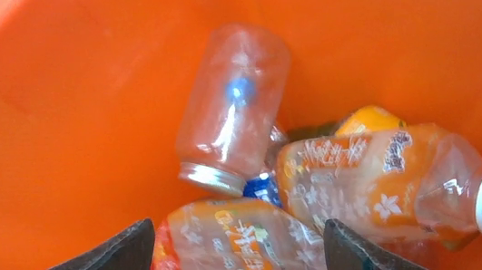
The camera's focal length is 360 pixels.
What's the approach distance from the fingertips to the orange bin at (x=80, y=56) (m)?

0.126 m

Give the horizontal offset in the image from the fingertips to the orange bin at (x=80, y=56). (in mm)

left 103 mm

